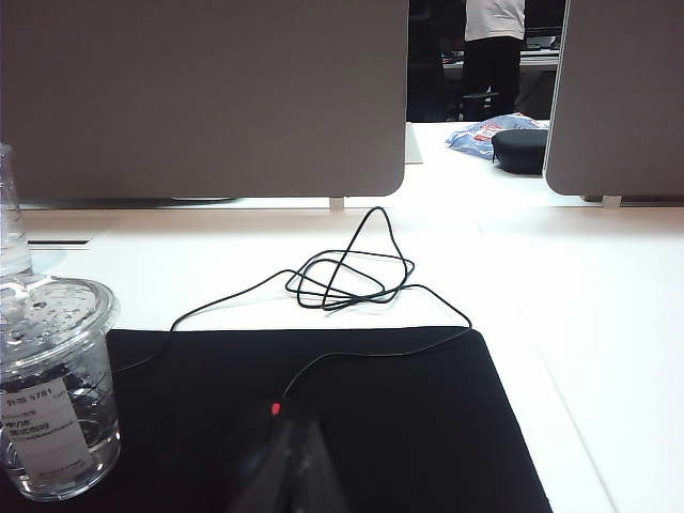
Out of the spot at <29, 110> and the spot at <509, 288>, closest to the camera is the spot at <509, 288>.
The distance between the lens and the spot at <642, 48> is 24.1 inches.
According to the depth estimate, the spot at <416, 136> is 48.0 inches from the camera.
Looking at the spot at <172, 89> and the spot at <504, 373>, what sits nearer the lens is the spot at <504, 373>.
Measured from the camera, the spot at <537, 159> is 34.0 inches away.
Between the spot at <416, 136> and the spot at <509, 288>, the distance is 31.0 inches.
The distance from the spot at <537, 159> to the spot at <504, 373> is 23.1 inches.
